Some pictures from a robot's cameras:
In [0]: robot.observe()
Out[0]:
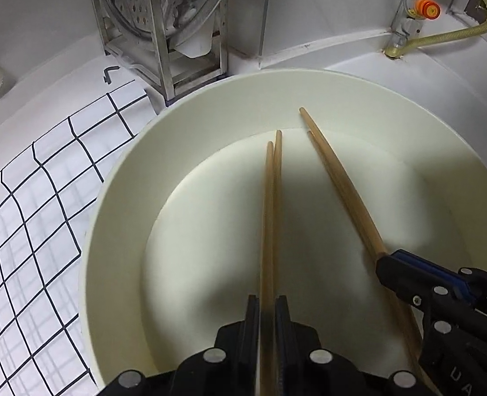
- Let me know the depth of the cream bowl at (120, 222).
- The camera is 137 mm from the cream bowl at (120, 222).
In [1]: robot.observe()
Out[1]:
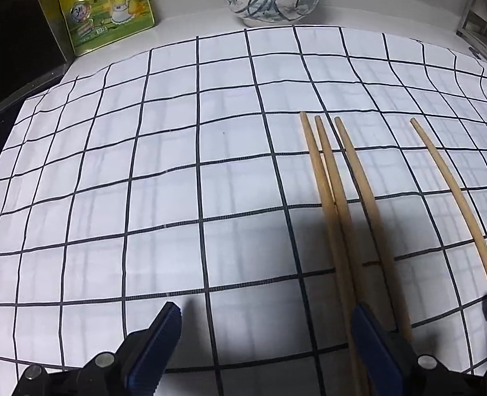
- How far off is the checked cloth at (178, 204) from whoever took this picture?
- The checked cloth at (178, 204) sits about 155 mm away.
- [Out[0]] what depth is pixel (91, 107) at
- Maybe 230 mm.
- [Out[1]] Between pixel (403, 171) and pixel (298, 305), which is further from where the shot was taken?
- It's pixel (403, 171).
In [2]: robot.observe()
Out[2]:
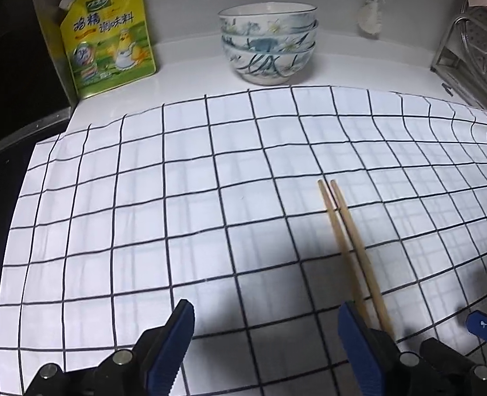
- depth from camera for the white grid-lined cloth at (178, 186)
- The camera is 229 mm from the white grid-lined cloth at (178, 186).
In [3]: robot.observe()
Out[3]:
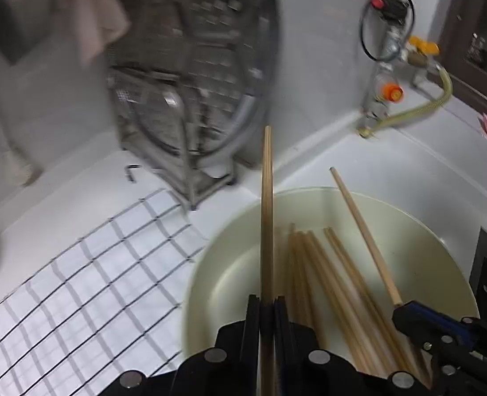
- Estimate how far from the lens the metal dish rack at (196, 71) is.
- 247 mm from the camera.
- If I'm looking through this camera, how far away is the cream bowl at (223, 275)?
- About 265 mm.
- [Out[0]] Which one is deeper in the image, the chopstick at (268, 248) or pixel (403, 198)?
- Farther: pixel (403, 198)
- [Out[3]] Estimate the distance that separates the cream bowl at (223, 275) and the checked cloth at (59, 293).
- ~206 mm
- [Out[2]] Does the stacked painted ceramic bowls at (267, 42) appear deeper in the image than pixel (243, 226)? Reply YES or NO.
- YES
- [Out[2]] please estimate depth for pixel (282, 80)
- The depth is 320 mm.
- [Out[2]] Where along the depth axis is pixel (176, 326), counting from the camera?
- I'd estimate 92 mm.
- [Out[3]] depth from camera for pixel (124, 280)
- Estimated at 283 mm.
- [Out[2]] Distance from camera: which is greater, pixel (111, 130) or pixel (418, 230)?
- Pixel (111, 130) is more distant.
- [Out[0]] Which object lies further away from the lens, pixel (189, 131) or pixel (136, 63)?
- It's pixel (136, 63).
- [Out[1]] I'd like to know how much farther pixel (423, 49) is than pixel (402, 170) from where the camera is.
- My estimate is 55 mm.
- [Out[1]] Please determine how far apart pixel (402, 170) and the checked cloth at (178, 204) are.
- The distance is about 144 mm.
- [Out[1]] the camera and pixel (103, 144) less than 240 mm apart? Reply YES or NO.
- YES
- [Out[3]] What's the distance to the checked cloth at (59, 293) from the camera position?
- The checked cloth at (59, 293) sits about 257 mm away.
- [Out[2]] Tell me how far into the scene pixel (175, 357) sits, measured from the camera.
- Roughly 84 mm from the viewpoint.
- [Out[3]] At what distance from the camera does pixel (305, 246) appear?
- Pixel (305, 246) sits about 290 mm away.
